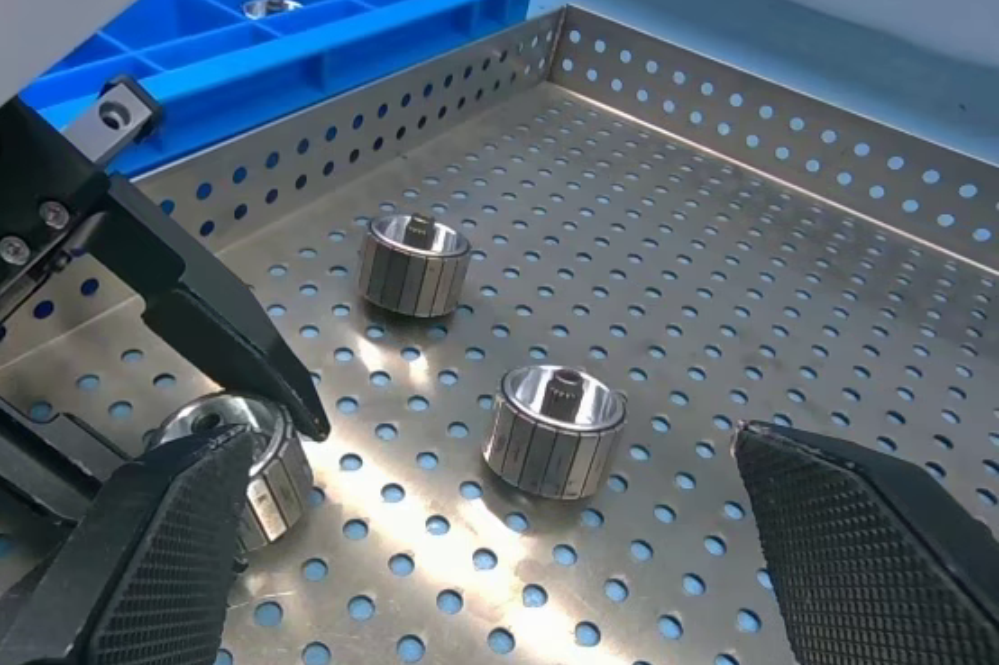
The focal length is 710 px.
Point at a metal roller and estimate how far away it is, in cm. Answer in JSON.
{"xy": [552, 438], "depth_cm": 18.8}
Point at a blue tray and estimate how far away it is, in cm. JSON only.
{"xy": [255, 69], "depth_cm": 25.9}
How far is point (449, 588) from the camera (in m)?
0.185
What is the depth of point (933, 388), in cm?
27.0
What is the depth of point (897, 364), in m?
0.277
